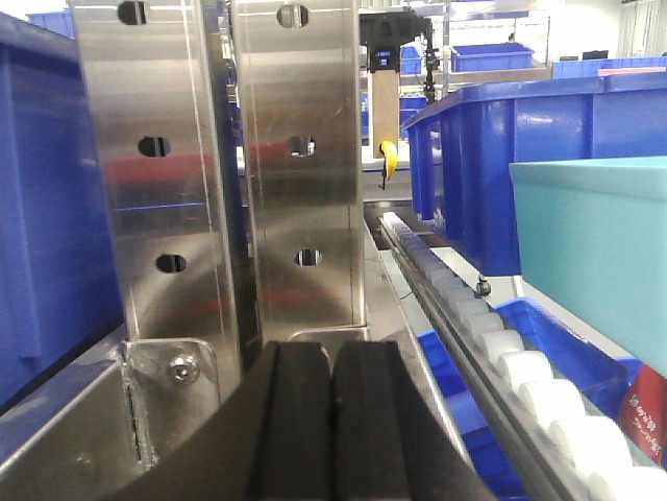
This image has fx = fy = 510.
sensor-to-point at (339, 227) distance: 24.4 centimeters.
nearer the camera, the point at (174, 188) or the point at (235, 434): The point at (235, 434).
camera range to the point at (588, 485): 23.2 centimeters.
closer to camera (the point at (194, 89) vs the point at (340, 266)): The point at (194, 89).
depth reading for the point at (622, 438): 25.1 centimeters.
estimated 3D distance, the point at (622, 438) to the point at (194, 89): 25.7 centimeters.
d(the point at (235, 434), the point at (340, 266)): 17.3 centimeters.
